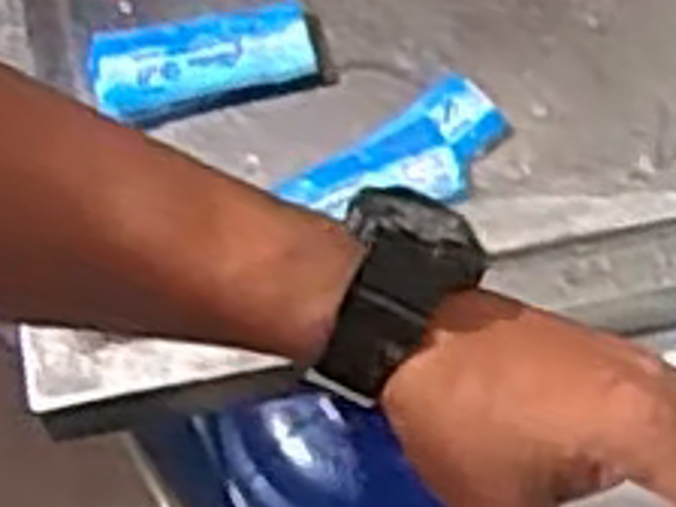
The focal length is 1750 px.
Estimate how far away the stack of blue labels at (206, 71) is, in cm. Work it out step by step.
Edges: (87, 87), (324, 45)
Actual span ≈ 11.4 cm
Apparent span = √((324 - 87)² + (87 - 45)²) = 241 px
Distance from the camera = focal length · actual span / apparent span = 1750 · 11.4 / 241 = 82.8 cm
